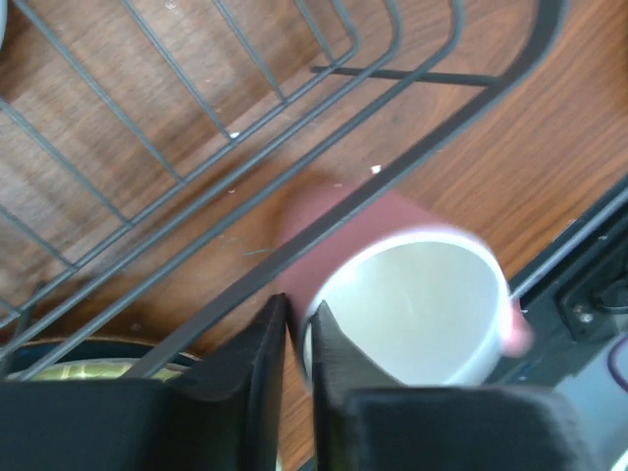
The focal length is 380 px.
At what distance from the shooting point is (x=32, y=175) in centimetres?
17.1

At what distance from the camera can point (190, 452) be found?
1.49 inches

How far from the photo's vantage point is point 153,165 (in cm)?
18.7

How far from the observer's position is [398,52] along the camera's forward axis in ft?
0.705

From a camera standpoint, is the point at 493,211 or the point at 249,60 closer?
the point at 249,60

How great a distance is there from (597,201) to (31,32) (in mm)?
395

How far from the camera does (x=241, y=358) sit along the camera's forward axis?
84 millimetres

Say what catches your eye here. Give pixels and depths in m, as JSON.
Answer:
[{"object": "dish rack", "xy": [273, 147], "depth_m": 0.184}, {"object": "pink mug", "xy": [412, 293], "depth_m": 0.182}]

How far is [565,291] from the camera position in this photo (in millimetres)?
330

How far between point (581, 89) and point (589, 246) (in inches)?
5.48

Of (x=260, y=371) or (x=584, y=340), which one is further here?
(x=584, y=340)

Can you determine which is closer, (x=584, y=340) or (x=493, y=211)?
(x=493, y=211)

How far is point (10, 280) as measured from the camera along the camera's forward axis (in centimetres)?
18.0

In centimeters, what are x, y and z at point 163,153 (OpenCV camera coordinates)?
(-7.7, -4.2, 18.7)

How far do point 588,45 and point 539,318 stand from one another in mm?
217

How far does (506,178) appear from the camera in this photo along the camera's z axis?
10.82 inches

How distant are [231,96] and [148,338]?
139mm

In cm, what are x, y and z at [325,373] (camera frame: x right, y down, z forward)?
(0.1, 2.7, 7.6)
